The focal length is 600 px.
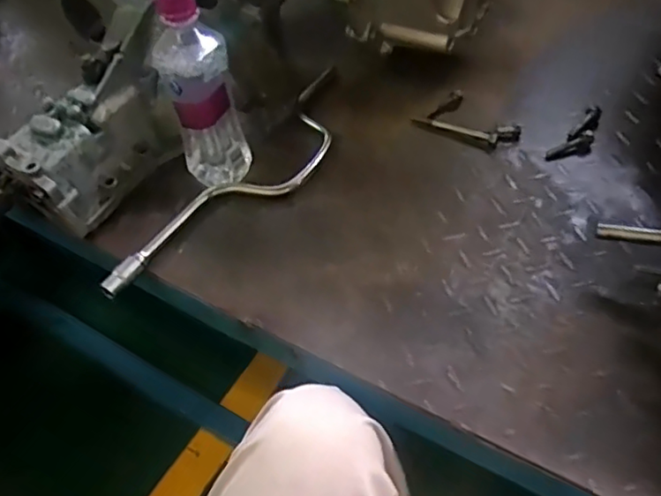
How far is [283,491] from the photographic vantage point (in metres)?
0.400

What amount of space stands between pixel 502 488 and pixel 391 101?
43.7cm

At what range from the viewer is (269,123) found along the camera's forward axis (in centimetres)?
70.6

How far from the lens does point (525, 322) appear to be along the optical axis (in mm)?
495

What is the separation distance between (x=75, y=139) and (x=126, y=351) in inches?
38.29

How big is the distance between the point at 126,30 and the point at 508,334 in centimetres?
49.0

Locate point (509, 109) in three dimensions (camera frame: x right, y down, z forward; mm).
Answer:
(205, -158, 682)

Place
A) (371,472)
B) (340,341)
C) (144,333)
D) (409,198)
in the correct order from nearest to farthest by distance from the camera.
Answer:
1. (371,472)
2. (340,341)
3. (409,198)
4. (144,333)

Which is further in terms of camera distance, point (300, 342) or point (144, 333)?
point (144, 333)

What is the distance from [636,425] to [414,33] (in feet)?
1.576

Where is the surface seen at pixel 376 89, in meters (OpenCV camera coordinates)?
(0.056, -0.193, 0.729)

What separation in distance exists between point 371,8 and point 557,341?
16.50 inches

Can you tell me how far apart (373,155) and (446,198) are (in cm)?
10.0

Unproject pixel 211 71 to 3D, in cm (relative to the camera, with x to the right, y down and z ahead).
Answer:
(-10.8, -16.0, 54.3)

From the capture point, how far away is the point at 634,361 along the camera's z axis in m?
0.462

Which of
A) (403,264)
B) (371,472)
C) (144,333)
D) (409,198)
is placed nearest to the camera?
(371,472)

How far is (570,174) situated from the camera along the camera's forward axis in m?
0.613

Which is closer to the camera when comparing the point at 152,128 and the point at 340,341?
the point at 340,341

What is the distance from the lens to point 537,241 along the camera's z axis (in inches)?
21.81

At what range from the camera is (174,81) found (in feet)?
1.808

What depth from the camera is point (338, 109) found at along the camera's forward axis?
0.708m

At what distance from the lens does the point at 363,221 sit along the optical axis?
58.0cm
